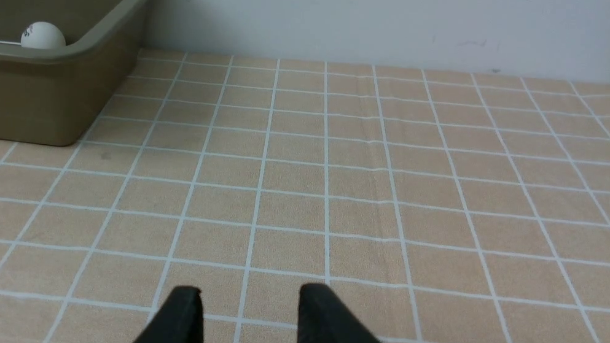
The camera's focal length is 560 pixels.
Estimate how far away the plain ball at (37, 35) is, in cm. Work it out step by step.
Actual span ≈ 3.6 cm
Opposite edges: (21, 35), (62, 35)
Apparent span = 62 - 21 = 41 px
Depth = focal length * actual span / apparent span = 560 * 3.6 / 41 = 49.2 cm
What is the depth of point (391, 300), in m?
0.314
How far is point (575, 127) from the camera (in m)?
0.482
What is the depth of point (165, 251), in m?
0.340
